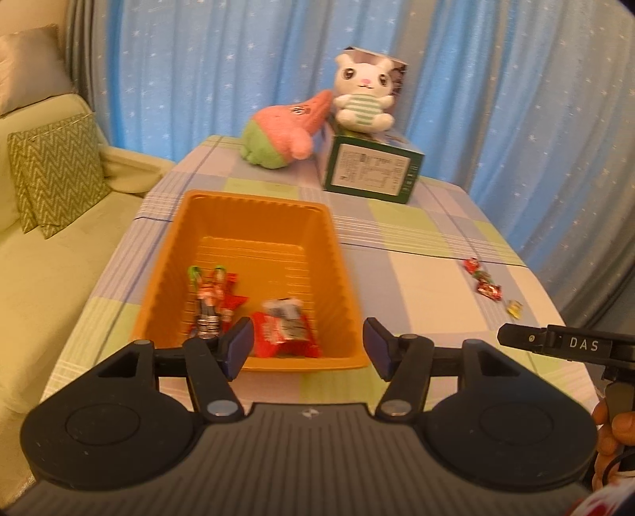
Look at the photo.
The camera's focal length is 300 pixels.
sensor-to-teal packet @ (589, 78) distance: Not found
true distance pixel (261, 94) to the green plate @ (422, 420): Not found
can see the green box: Yes
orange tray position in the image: (333, 254)
